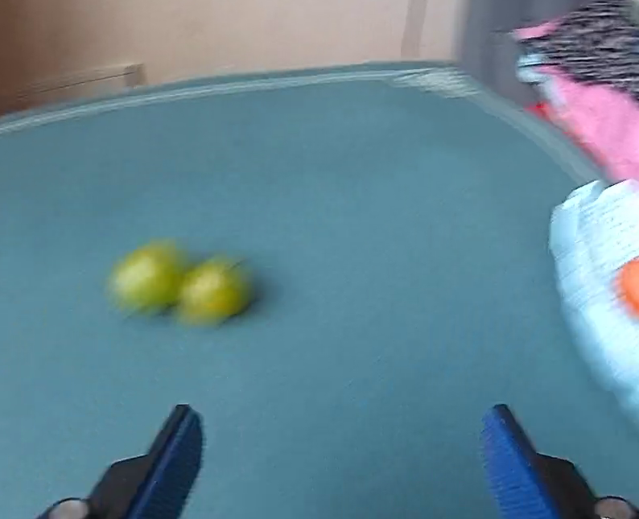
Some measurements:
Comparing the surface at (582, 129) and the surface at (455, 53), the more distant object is the surface at (455, 53).
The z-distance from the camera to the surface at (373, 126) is 41.9 cm.
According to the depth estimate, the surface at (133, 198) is 31.1 cm from the camera.
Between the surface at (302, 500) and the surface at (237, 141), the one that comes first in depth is the surface at (302, 500).
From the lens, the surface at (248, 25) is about 135.6 cm away.
